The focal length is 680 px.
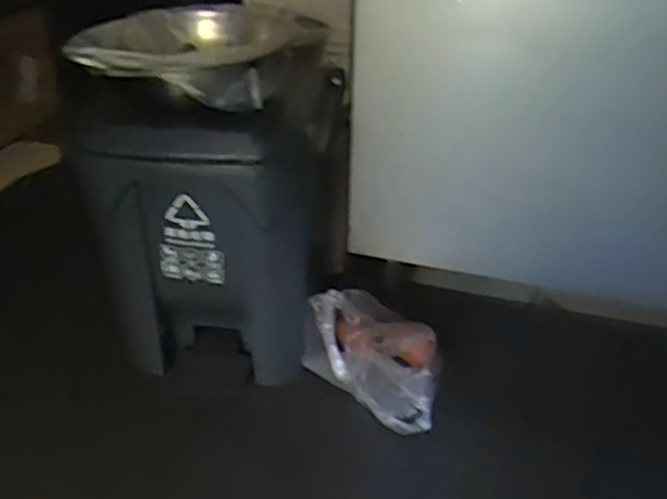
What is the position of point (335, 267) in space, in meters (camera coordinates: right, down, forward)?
(0.004, 0.036, 1.351)

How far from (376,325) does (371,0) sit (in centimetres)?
48.7

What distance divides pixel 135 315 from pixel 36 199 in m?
0.87

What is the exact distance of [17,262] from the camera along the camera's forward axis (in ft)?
5.58

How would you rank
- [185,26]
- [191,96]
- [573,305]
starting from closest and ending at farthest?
[191,96]
[185,26]
[573,305]

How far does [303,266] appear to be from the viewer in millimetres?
1046

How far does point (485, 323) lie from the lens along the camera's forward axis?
1.38 meters

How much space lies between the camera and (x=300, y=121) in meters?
1.02

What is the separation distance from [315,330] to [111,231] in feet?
1.09

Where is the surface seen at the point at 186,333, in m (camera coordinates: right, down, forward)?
(-0.244, 0.140, 1.139)

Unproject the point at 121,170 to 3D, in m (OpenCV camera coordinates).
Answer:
(-0.282, -0.105, 0.911)

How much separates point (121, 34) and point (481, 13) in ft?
1.72

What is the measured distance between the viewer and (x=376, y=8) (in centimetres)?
91.2

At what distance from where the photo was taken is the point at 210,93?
2.854 feet

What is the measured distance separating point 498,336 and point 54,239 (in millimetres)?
1143

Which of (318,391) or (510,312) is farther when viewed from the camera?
(510,312)

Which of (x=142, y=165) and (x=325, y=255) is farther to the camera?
(x=325, y=255)

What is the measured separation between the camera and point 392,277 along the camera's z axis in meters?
1.37

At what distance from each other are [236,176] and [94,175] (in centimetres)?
19.8

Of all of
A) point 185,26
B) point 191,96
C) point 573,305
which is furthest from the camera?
point 573,305

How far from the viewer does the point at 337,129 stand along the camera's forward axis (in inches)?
42.29

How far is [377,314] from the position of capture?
3.672 feet

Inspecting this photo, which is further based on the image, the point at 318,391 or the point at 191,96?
the point at 318,391
